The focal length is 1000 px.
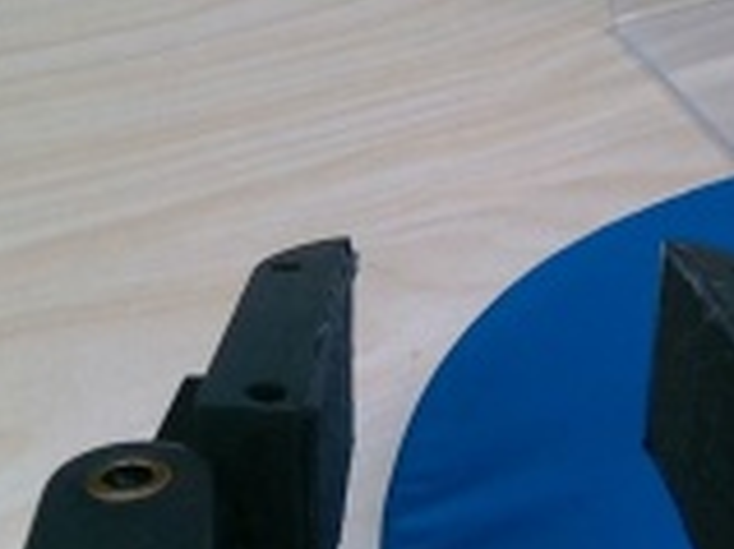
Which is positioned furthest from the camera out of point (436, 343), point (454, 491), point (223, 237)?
point (223, 237)

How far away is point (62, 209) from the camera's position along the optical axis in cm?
24.1

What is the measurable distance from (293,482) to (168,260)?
0.158 metres

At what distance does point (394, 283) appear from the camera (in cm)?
22.3

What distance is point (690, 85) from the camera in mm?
267

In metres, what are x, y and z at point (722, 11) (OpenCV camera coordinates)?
(0.104, -0.077, 0.289)

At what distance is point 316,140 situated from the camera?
0.257 metres

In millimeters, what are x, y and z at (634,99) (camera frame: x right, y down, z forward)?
(72, -47, 267)

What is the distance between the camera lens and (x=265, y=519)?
0.078 m

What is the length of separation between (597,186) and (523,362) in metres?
0.095

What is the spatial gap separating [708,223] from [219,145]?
13.0 centimetres

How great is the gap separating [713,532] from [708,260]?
2.8 centimetres

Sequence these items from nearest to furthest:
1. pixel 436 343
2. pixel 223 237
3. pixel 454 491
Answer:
1. pixel 454 491
2. pixel 436 343
3. pixel 223 237

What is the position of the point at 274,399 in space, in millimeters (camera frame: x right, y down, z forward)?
(-7, 10, 81)

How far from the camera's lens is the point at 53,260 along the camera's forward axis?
0.755 feet

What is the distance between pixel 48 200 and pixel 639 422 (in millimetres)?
151

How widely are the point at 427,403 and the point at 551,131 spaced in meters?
0.122

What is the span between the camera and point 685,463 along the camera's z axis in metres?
0.096

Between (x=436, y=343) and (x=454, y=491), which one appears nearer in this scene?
(x=454, y=491)

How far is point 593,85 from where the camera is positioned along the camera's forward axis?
271mm

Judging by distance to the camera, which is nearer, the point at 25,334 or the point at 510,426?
the point at 510,426

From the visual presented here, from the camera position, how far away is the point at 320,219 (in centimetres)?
23.8
